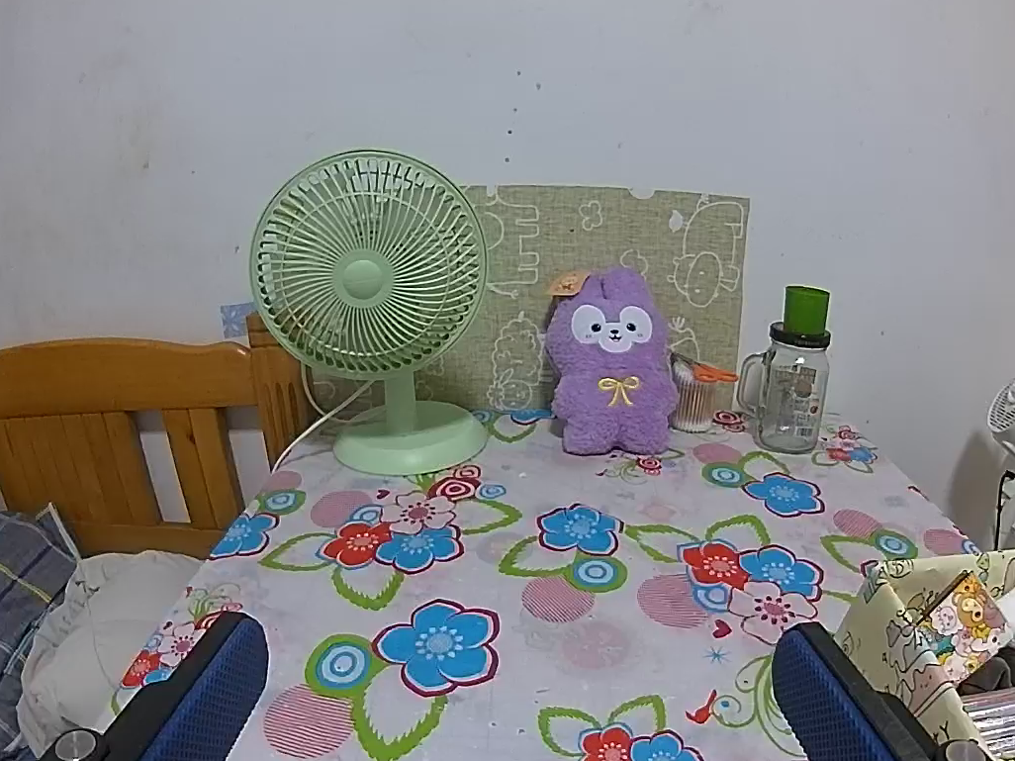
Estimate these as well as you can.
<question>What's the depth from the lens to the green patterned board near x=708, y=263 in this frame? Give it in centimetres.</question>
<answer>71.9cm.</answer>
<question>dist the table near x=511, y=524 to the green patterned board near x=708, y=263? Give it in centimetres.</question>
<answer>42.8cm.</answer>
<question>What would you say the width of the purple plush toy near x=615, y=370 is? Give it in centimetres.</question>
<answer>13.0cm.</answer>
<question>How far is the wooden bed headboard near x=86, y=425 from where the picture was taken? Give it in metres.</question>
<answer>0.762m.</answer>
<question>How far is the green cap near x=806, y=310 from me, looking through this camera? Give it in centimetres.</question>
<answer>60.4cm.</answer>
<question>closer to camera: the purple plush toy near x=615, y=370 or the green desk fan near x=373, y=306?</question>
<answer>The green desk fan.</answer>
